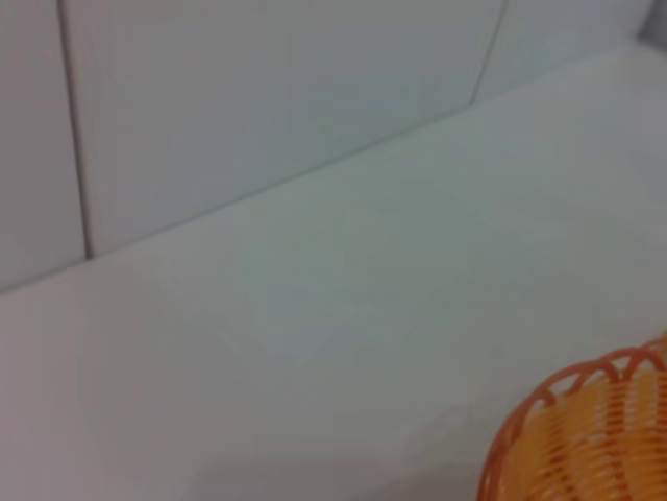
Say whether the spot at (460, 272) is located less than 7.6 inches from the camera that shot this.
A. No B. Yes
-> A
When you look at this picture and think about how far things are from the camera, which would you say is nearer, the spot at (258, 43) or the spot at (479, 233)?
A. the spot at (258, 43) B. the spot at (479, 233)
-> A
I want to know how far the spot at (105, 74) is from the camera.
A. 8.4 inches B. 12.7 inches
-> B
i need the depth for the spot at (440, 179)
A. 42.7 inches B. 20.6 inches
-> B
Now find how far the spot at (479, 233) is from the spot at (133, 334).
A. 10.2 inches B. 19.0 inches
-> A
